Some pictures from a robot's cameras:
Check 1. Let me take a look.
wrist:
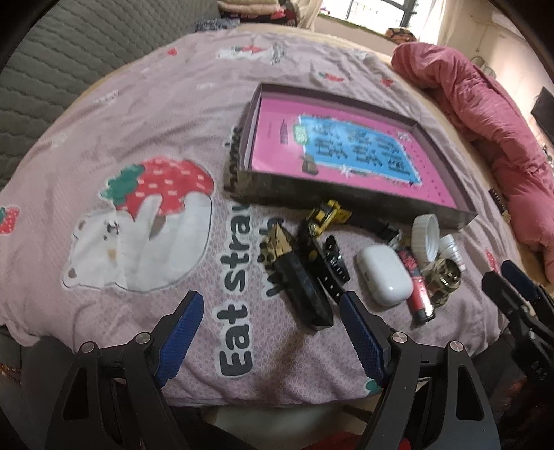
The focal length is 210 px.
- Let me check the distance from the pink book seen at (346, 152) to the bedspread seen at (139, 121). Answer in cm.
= 28.8
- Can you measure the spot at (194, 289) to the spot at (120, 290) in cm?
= 6.7
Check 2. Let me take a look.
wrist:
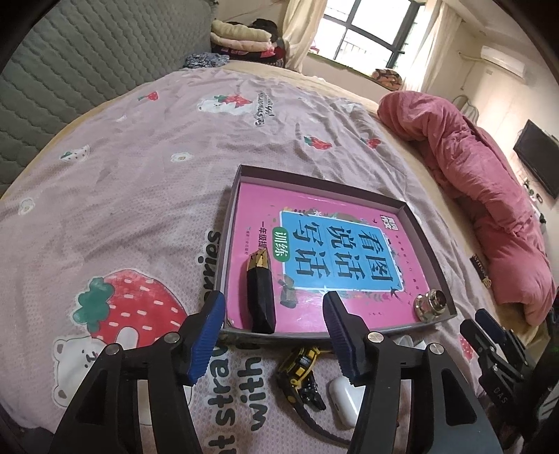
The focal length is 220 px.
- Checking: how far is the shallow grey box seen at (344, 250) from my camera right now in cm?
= 26.9
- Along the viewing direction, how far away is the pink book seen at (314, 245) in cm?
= 26.5
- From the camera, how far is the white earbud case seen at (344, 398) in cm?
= 15.1
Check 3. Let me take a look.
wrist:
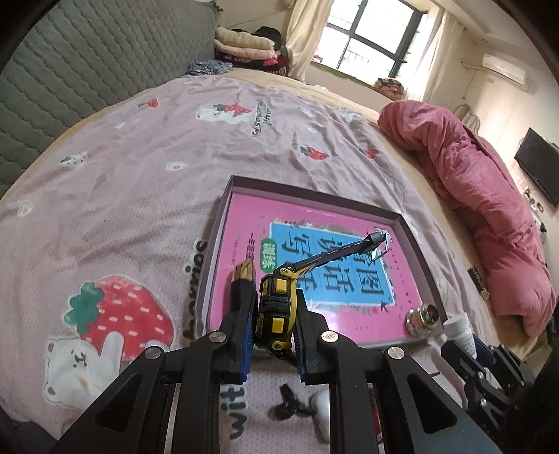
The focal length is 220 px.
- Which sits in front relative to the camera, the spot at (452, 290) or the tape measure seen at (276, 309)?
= tape measure seen at (276, 309)
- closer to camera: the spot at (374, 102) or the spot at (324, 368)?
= spot at (324, 368)
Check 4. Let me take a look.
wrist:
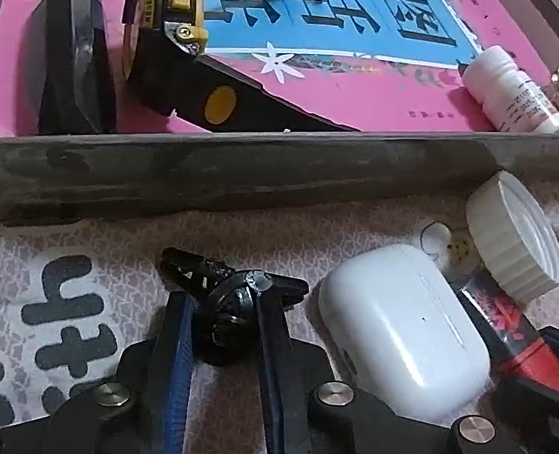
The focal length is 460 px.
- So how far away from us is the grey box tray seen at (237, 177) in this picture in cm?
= 12.0
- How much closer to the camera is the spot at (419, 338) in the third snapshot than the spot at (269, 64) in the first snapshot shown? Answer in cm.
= 21.0
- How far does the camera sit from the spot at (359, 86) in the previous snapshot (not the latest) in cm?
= 219.4
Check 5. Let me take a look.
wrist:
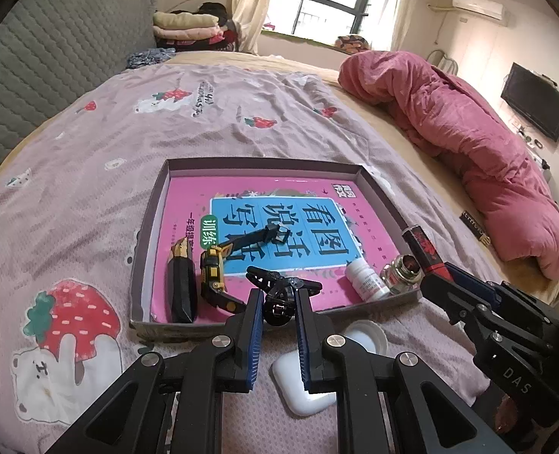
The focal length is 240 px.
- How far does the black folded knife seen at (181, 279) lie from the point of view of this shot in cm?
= 18.0
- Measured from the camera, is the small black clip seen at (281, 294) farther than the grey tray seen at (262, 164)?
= No.
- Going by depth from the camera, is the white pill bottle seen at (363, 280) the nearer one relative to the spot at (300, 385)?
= No.
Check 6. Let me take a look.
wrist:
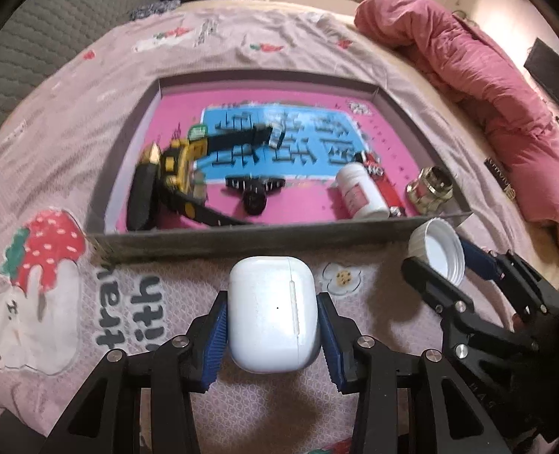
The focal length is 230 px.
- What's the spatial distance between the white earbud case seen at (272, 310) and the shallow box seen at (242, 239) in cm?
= 4.7
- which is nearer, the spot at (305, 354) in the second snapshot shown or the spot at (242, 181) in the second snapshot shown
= spot at (305, 354) in the second snapshot shown
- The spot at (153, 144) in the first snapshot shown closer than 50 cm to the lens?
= Yes.
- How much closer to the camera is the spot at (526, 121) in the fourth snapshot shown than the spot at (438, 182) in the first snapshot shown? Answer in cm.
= 8.3
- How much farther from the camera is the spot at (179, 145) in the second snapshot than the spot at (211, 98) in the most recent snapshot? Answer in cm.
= 8.9
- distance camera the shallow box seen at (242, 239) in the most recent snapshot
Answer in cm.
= 13.1
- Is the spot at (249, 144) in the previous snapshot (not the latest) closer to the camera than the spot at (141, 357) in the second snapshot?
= No.
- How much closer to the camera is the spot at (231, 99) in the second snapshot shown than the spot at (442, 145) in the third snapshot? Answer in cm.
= 8.9
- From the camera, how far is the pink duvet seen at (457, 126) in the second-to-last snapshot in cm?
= 47.5
